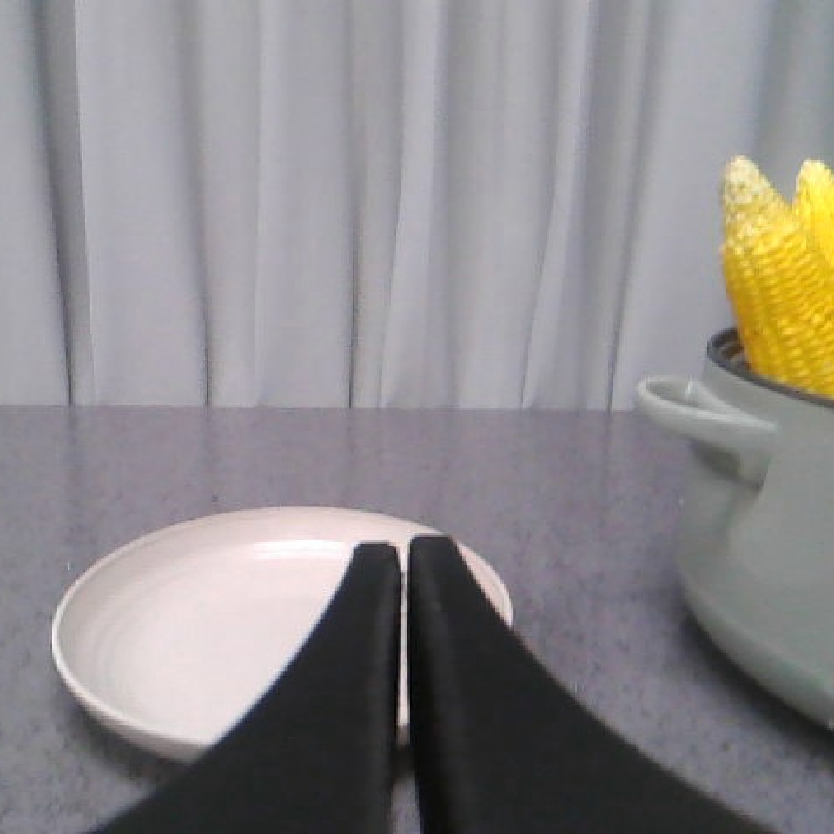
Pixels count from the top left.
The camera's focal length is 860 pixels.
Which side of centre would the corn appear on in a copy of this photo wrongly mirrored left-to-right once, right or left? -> Left
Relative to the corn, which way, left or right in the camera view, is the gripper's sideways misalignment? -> Left
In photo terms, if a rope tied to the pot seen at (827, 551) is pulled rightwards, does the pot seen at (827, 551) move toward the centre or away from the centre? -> Away from the centre
